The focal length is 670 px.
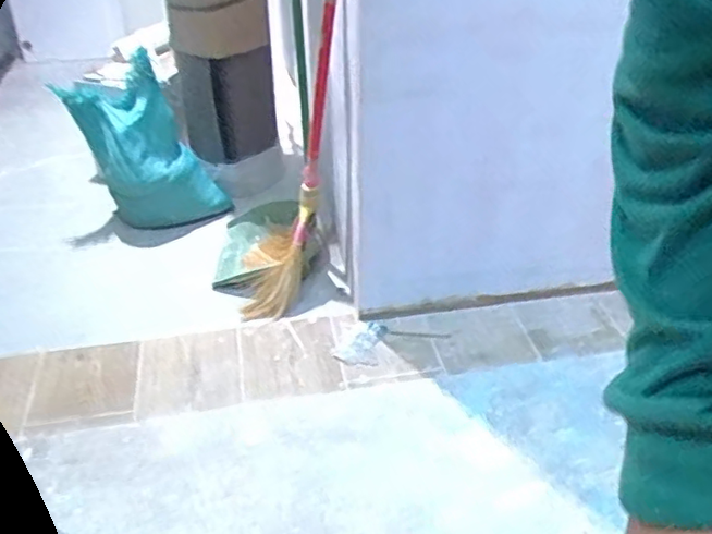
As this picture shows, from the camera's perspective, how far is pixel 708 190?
0.28 m

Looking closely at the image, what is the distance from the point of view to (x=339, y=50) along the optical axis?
1181 millimetres

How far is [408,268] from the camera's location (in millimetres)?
1387

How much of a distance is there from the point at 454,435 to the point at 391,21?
2.333ft

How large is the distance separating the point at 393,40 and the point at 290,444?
70.7 centimetres

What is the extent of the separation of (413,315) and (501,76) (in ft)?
1.68

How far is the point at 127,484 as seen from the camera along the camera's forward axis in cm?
112.7

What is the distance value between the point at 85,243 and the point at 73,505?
28.66 inches

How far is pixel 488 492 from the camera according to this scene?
111.3cm

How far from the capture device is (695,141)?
28.5 cm

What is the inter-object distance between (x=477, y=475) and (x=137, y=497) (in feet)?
1.85

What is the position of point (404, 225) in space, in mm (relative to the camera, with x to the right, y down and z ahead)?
(95, -83, 1324)

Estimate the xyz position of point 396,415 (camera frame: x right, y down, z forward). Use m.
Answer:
(0.075, 0.272, 1.230)

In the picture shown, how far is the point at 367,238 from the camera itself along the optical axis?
51.91 inches

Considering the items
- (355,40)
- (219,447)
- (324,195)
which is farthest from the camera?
(324,195)

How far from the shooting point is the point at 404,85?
1.14 m

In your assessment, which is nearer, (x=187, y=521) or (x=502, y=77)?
(x=187, y=521)

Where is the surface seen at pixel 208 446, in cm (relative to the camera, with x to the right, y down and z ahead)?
(-26.1, 31.6, 118.8)

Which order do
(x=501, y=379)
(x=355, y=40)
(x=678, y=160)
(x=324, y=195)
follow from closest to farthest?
(x=678, y=160)
(x=355, y=40)
(x=501, y=379)
(x=324, y=195)

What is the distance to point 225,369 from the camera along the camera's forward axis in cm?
132.7

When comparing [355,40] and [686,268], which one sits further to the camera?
[355,40]

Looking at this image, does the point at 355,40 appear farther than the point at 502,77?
No

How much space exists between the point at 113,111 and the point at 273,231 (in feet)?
1.52
